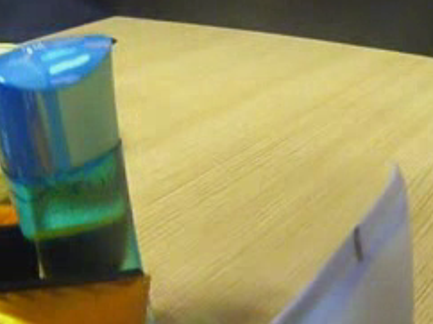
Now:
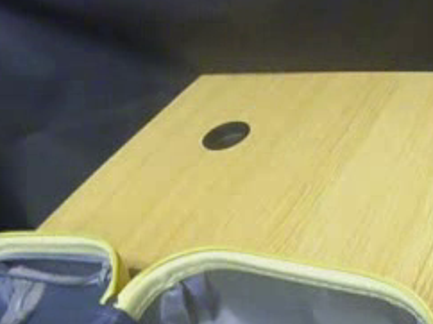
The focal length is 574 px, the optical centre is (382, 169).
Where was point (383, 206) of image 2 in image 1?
[151, 86]
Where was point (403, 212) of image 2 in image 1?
[160, 89]
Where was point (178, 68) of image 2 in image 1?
[95, 0]
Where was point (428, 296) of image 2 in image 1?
[126, 128]
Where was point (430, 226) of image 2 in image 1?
[169, 98]
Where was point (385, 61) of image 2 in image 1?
[230, 10]
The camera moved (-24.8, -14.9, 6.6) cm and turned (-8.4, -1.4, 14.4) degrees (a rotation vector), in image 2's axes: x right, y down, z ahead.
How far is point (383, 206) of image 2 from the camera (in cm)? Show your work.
In image 1: (151, 86)
Lens distortion: too large to triangulate
Depth ≈ 46.7 cm
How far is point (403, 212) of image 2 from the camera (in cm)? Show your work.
In image 1: (160, 89)
Lens distortion: too large to triangulate
Depth ≈ 45.6 cm
